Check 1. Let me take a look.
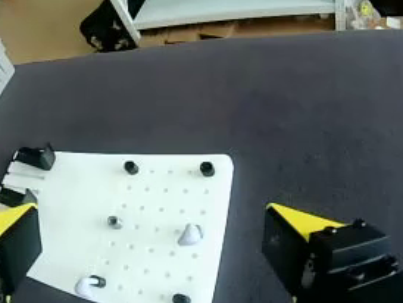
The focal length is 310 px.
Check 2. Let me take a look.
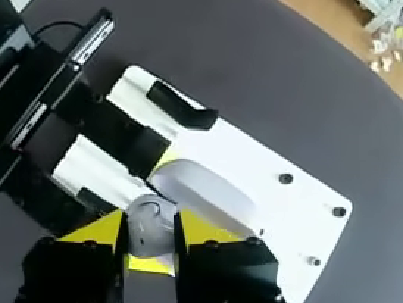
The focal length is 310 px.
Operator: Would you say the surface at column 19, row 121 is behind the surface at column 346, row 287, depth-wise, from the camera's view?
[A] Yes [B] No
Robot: [B]
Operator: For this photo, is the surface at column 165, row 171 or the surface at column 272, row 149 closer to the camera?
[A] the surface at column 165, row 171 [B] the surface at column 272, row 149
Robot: [A]
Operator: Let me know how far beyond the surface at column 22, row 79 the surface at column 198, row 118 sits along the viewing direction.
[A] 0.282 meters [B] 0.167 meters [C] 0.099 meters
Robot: [B]
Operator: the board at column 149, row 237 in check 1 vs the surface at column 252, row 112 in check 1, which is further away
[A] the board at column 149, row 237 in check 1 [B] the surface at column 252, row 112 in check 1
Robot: [B]
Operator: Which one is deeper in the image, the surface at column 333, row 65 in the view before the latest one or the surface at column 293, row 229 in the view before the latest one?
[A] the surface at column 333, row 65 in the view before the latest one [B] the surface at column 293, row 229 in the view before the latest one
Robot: [A]
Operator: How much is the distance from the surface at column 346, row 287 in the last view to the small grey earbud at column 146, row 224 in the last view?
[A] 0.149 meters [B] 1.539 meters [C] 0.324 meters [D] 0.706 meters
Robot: [C]
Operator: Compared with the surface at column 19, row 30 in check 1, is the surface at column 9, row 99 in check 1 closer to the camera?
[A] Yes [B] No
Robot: [A]
